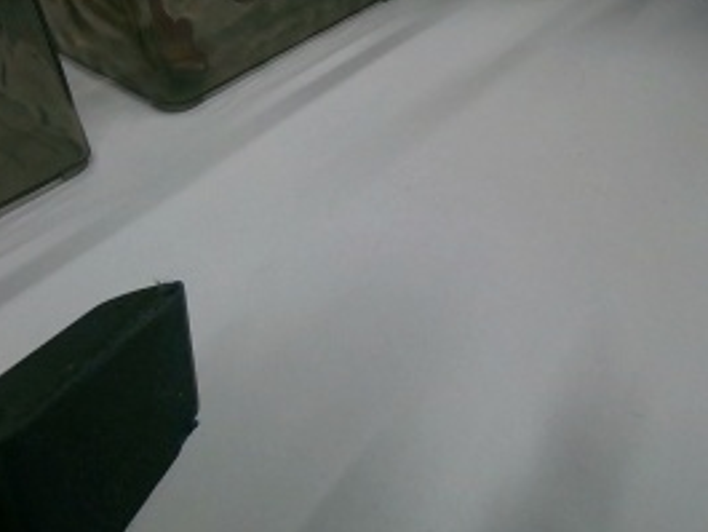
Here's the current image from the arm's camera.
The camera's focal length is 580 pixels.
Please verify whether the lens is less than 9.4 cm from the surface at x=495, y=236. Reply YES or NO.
NO

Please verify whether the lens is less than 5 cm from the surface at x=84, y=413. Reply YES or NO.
NO

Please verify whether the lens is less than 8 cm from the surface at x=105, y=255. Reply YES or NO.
NO

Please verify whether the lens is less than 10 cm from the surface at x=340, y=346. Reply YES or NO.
NO

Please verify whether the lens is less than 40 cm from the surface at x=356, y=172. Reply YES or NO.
YES

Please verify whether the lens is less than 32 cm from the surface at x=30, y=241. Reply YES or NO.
YES

